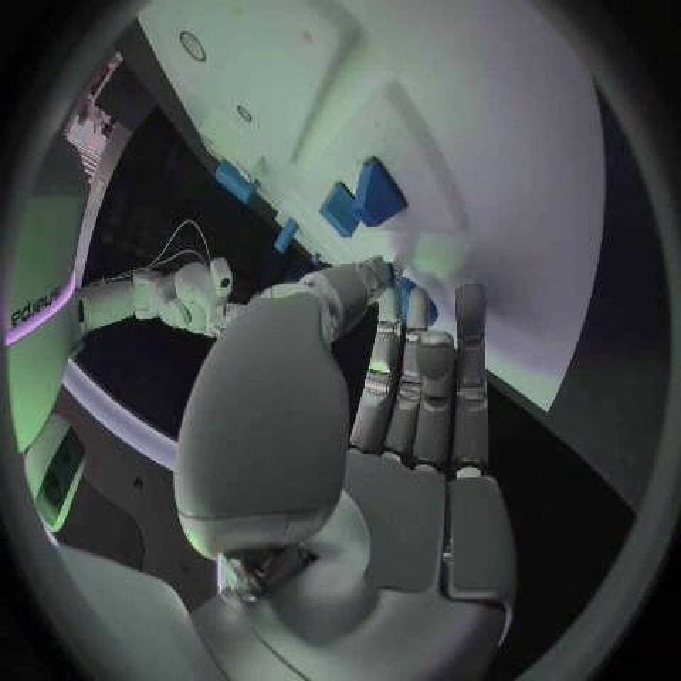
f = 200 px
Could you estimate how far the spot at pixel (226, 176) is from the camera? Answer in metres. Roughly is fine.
0.20 m.

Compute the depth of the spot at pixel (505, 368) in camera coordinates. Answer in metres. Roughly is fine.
0.13 m.

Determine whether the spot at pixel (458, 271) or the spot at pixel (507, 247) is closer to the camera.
The spot at pixel (507, 247).

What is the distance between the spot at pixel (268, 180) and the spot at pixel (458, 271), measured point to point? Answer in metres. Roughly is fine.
0.22 m.

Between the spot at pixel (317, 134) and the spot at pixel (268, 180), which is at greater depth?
The spot at pixel (268, 180).

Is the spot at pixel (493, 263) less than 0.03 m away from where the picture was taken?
No.

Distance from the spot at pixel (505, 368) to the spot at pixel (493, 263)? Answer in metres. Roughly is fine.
0.11 m.

